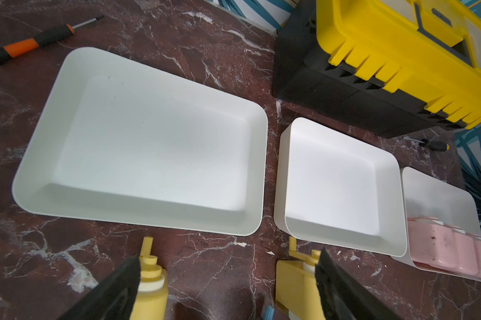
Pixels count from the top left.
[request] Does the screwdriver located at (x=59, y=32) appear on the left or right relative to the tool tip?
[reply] left
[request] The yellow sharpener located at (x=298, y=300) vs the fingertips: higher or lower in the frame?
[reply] lower
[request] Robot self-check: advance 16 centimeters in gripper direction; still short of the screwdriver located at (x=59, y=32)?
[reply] yes
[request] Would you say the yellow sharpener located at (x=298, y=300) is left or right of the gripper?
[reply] right
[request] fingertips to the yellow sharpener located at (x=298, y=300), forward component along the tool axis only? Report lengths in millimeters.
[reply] 66
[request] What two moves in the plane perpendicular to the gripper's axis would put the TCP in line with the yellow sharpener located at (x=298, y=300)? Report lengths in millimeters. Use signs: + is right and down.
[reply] (89, 162)
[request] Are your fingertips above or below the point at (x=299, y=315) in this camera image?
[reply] above
